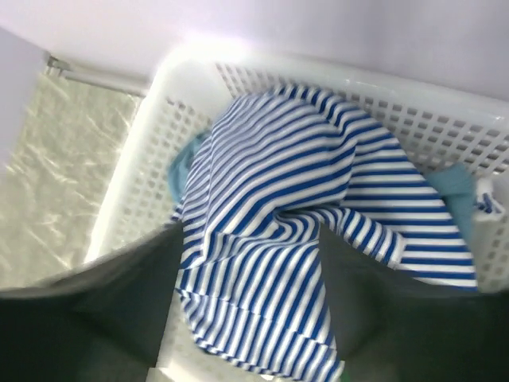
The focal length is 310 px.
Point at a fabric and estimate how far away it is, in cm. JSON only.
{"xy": [294, 159], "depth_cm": 20.8}
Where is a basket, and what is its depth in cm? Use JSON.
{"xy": [444, 126], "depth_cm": 22.1}
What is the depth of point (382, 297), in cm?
6.7
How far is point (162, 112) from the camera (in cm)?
29.2
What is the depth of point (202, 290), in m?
0.224
